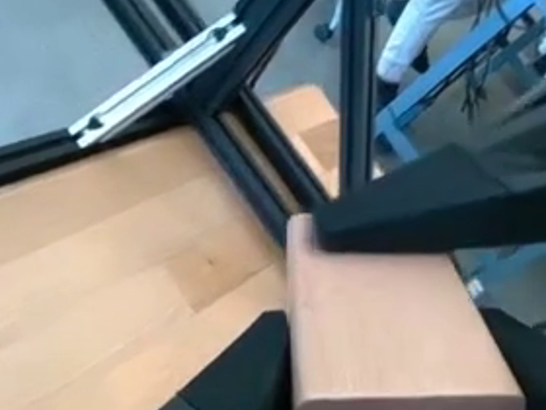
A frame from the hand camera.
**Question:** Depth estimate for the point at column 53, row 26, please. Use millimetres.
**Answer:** 1712

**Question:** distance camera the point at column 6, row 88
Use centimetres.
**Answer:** 152.8

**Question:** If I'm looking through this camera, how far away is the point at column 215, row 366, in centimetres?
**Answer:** 8.3

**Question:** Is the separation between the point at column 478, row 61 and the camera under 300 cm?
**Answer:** yes

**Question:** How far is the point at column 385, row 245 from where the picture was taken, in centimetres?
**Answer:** 11.3

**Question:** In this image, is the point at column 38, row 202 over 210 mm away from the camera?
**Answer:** yes

